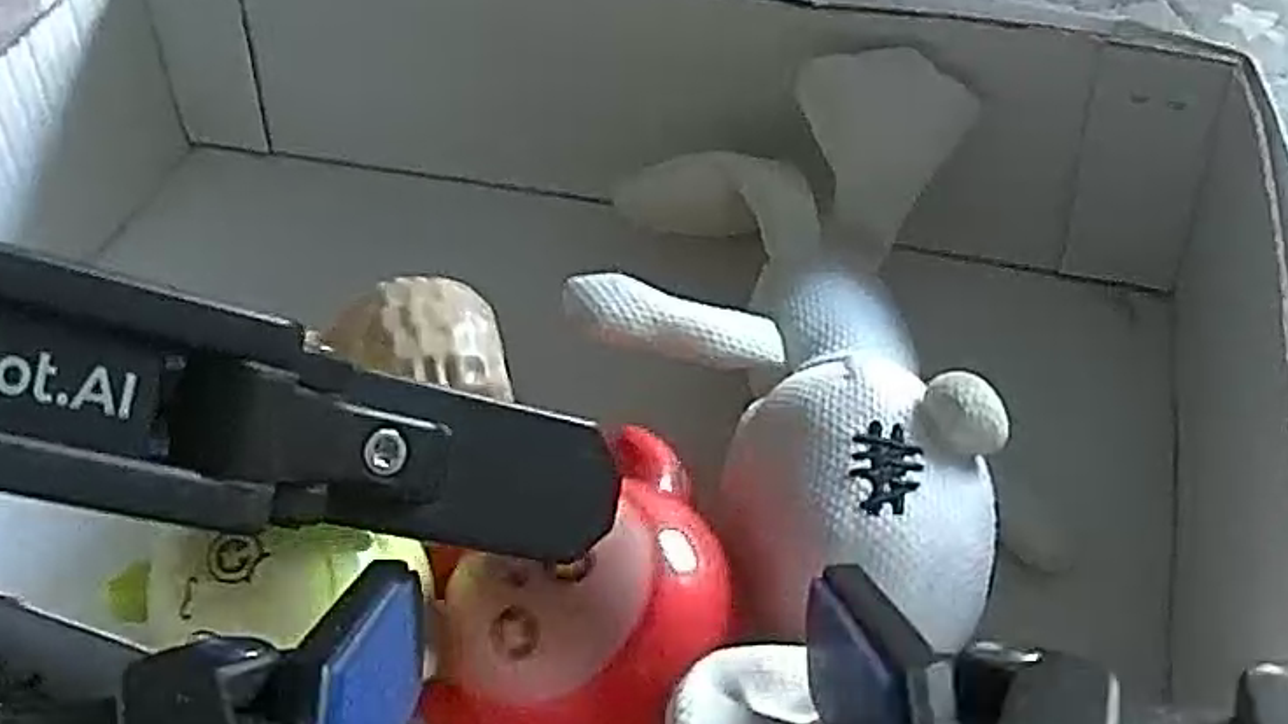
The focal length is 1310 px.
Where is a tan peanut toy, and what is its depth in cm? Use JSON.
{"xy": [422, 336], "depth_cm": 23.8}
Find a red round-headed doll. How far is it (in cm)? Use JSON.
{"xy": [597, 642], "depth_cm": 18.1}
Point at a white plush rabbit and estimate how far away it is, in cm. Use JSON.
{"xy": [860, 450], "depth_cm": 20.3}
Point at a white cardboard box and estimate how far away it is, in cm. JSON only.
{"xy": [1227, 292], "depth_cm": 23.9}
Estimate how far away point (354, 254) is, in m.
0.319
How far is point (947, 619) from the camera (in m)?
0.191
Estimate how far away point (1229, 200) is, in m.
0.246
